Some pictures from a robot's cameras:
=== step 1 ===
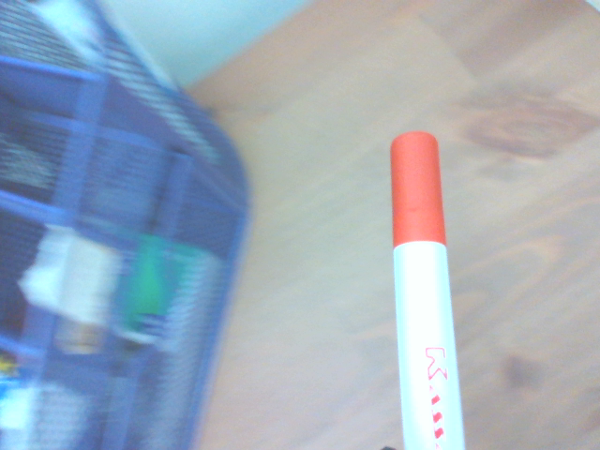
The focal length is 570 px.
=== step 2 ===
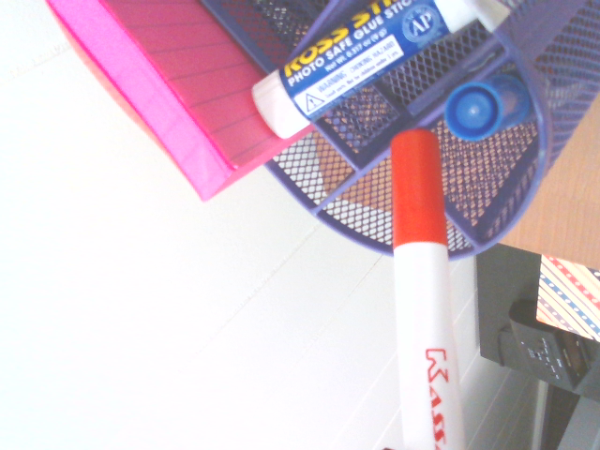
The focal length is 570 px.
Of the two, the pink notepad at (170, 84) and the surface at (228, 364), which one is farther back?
The surface at (228, 364).

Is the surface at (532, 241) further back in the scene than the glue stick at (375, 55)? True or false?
True.

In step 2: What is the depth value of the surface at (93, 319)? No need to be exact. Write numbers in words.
Thirty-one centimetres.

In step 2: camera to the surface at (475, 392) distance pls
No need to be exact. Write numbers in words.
One hundred six centimetres.

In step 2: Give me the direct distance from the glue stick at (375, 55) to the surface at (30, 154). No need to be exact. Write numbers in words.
Seventeen centimetres.

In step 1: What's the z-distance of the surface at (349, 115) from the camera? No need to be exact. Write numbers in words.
Twenty-four centimetres.

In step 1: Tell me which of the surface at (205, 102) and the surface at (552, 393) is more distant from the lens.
The surface at (205, 102).

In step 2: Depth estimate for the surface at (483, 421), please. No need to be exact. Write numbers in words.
One hundred nineteen centimetres.

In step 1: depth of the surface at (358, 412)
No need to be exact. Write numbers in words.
Twenty-one centimetres.

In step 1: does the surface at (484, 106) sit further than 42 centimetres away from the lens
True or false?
False.

